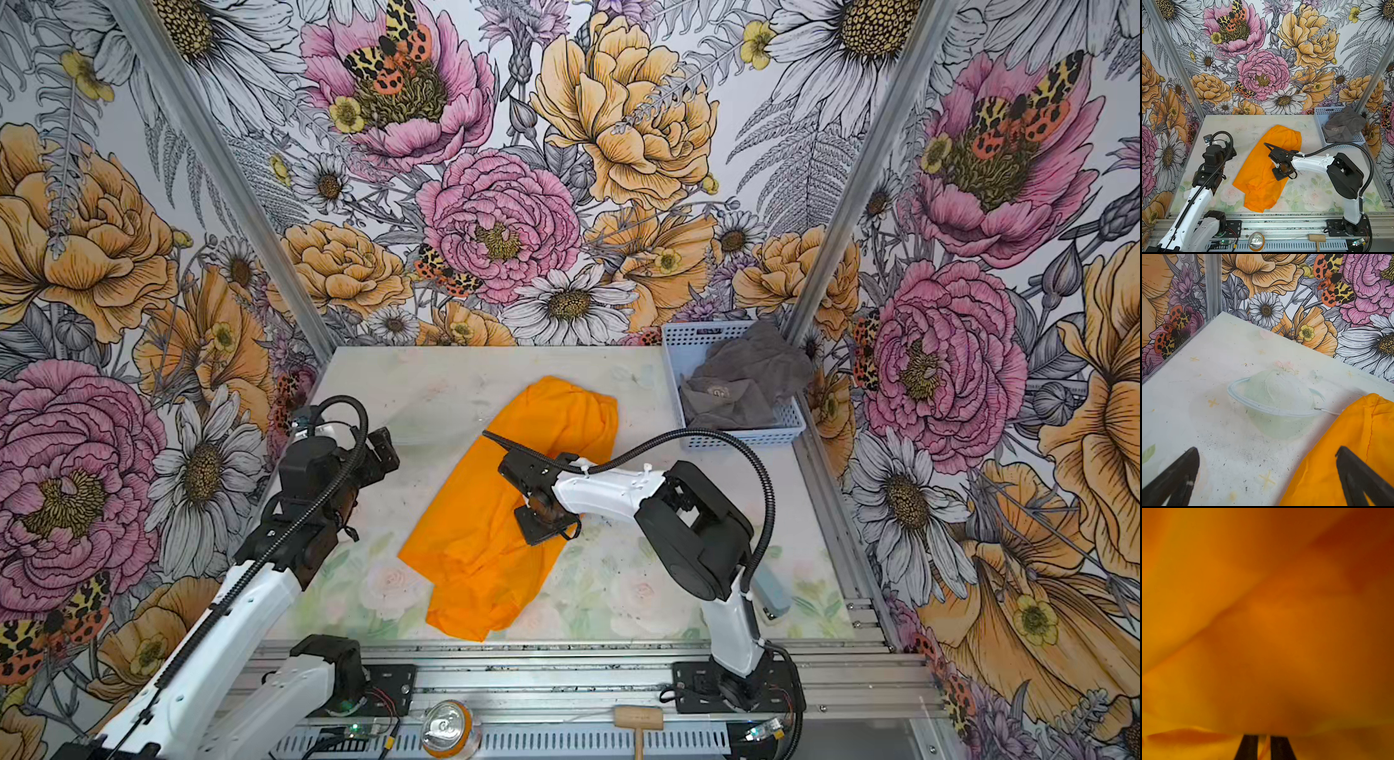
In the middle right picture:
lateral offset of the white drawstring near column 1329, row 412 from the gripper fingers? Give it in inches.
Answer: right 7 in
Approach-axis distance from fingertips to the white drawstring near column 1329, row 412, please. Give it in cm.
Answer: 24 cm
